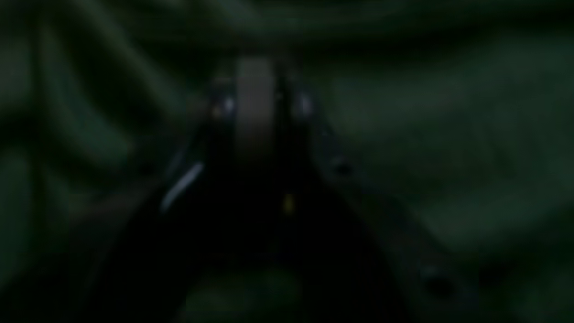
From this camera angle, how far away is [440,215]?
158 millimetres

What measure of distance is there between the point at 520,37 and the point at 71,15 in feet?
0.523

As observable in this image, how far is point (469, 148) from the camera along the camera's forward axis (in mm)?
161

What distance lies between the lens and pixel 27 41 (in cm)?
17.9

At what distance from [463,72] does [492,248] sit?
0.056 metres

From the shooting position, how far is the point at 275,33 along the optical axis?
0.567 ft

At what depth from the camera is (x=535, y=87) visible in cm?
16.6

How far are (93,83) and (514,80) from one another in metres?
0.146

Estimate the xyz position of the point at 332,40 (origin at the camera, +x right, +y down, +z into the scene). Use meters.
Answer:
(0.015, -0.041, 0.165)

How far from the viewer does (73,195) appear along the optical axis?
0.565 ft

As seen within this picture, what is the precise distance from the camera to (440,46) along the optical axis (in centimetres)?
16.7

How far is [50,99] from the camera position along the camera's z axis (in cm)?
17.5

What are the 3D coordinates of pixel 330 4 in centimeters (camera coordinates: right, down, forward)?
(1.5, -5.4, 16.8)

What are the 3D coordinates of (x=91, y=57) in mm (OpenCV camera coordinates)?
(-73, -39, 178)

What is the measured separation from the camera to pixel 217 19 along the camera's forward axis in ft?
0.592

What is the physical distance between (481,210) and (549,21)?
0.072 meters

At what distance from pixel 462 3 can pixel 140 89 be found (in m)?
0.114

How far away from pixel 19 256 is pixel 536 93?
0.183 m
